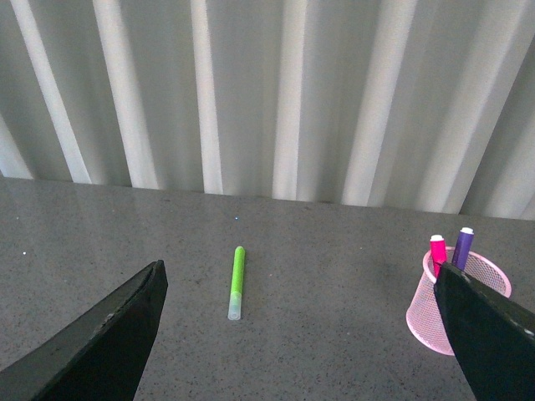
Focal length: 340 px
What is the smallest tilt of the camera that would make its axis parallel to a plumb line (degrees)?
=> 60
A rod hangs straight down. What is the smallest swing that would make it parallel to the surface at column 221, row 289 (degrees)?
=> 90
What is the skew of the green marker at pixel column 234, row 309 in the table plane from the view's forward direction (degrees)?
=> 1
